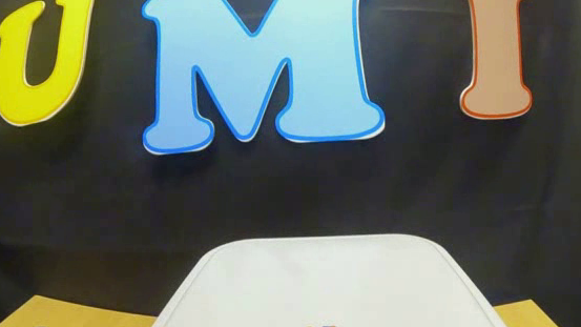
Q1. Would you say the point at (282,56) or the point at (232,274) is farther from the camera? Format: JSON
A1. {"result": "point at (282,56)"}

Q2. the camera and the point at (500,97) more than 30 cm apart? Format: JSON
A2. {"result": true}

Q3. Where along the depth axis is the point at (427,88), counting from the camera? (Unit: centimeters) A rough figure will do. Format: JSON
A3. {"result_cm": 44}

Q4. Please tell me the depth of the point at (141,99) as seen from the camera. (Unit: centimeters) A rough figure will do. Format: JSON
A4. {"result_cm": 46}

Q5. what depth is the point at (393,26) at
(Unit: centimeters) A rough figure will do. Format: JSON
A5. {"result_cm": 43}

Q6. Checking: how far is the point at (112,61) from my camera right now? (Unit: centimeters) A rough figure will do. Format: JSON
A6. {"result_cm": 46}

